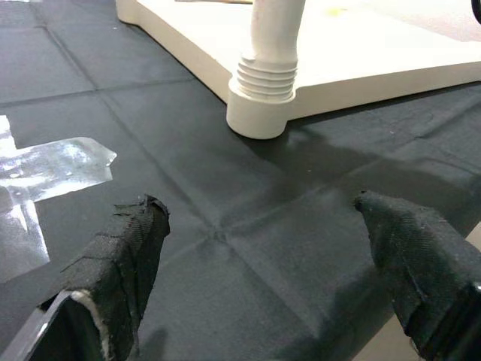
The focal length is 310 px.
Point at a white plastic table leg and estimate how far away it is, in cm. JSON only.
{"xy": [261, 86], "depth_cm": 22.4}
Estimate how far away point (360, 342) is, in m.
0.159
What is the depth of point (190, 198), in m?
0.203
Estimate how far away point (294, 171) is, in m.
0.241
